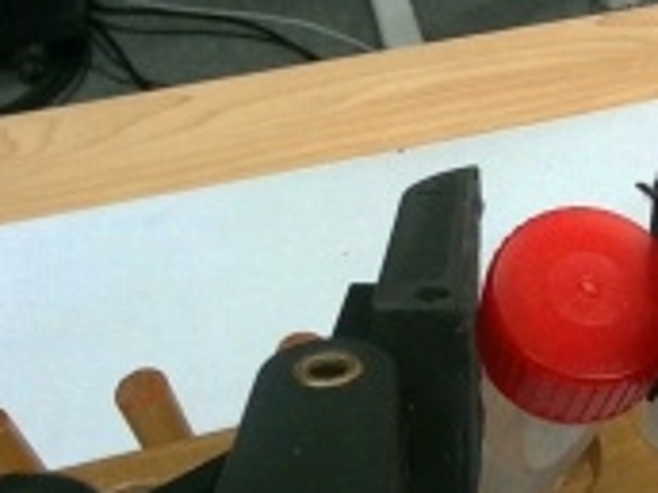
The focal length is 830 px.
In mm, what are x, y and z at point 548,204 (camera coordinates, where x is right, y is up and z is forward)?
(77, 15, 282)

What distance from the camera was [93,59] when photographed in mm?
1553

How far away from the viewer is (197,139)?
36.6 cm

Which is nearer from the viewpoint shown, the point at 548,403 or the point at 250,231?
the point at 548,403

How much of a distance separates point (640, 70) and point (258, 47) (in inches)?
47.94

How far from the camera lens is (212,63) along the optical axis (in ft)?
4.93

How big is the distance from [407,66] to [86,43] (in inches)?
50.53

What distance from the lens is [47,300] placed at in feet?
0.94

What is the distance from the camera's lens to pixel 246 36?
1548 millimetres

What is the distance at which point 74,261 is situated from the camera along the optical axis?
11.69 inches

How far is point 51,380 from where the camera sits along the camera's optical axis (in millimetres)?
264

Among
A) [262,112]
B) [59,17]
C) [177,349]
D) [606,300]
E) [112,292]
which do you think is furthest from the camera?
[59,17]

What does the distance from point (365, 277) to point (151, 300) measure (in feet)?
0.22

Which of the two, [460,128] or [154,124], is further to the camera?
[154,124]

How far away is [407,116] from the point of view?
0.36 meters

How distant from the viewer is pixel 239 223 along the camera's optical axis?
298mm

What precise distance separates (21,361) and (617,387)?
227mm

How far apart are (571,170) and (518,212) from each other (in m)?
0.03

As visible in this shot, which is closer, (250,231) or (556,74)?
(250,231)

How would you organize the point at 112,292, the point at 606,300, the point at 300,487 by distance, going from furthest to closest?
the point at 112,292
the point at 606,300
the point at 300,487

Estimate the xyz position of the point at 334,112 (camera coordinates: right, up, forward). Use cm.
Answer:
(0.4, 5.9, 36.8)

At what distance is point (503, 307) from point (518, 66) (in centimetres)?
31.4

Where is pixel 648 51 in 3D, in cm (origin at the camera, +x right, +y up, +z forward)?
(15.0, 9.2, 37.0)
